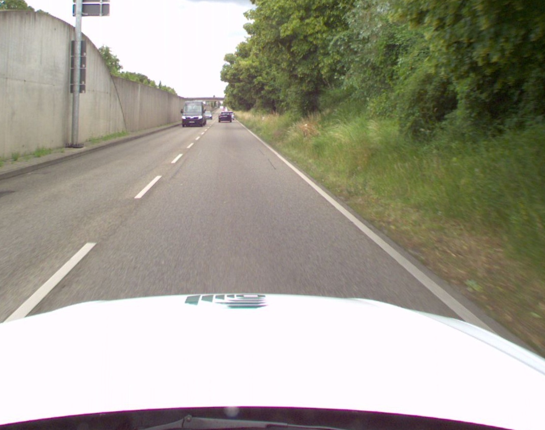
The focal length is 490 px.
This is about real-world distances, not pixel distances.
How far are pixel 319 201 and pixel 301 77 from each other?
14.3 meters

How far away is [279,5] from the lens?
2033 cm

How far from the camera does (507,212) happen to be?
5922mm

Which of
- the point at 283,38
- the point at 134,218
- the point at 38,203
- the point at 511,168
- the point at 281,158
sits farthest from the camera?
the point at 283,38

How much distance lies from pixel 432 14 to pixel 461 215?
2.59 metres

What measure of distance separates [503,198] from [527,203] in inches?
25.7

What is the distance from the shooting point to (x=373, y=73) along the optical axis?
16788 mm

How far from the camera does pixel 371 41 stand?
15.4 meters

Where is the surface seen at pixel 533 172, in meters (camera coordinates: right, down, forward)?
(3.02, -0.54, 6.18)

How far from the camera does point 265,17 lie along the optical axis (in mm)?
20580

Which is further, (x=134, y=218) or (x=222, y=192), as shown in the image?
(x=222, y=192)

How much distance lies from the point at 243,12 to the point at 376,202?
16.1 m

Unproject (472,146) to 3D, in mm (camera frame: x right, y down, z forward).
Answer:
(3266, -1163, 8514)

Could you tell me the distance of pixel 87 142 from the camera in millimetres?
20302

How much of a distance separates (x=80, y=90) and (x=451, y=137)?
13990mm

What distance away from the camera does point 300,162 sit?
14.2m

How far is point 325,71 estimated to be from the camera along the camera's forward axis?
19.8 metres

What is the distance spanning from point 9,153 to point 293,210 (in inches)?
374

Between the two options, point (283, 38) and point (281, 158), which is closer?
point (281, 158)

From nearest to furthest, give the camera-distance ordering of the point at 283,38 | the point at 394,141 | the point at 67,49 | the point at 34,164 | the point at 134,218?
the point at 134,218 < the point at 394,141 < the point at 34,164 < the point at 67,49 < the point at 283,38

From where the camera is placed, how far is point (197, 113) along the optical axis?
4687 cm

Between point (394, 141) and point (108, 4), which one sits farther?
point (108, 4)

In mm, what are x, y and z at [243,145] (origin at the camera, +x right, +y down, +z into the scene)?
(-1280, -2960, 21105)
